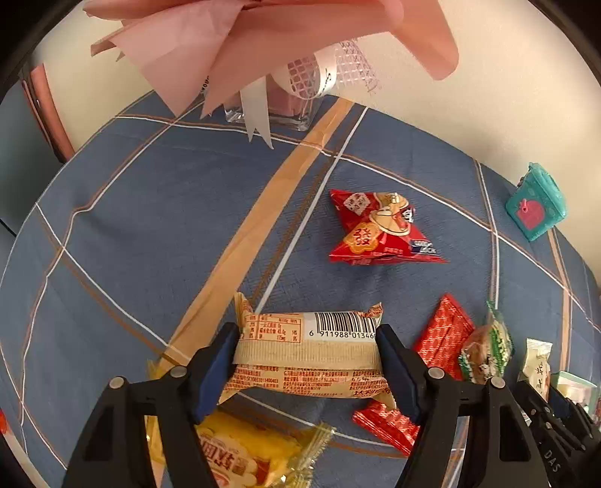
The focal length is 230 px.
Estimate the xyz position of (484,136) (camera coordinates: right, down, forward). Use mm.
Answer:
(285, -202, 239)

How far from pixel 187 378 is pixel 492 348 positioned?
0.635 feet

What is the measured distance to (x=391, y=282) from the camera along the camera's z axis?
167 mm

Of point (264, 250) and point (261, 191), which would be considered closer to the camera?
point (264, 250)

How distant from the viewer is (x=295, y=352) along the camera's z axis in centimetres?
9.4

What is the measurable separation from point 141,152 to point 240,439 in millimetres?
316

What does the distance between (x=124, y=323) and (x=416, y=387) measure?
0.19m

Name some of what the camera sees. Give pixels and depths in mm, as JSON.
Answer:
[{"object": "barcode packet", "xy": [308, 353], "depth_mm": 95}]

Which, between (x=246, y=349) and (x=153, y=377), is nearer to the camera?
(x=246, y=349)

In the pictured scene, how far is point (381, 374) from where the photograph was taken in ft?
0.30

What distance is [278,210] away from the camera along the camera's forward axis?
0.19 metres

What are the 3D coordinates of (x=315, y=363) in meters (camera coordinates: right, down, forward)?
(0.005, 0.043, 0.092)

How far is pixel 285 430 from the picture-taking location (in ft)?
0.39

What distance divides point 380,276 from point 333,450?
0.432 feet

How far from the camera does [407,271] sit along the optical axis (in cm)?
17.2

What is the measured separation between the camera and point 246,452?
0.254ft

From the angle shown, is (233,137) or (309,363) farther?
(233,137)

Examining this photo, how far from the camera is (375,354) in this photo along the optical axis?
0.316 ft
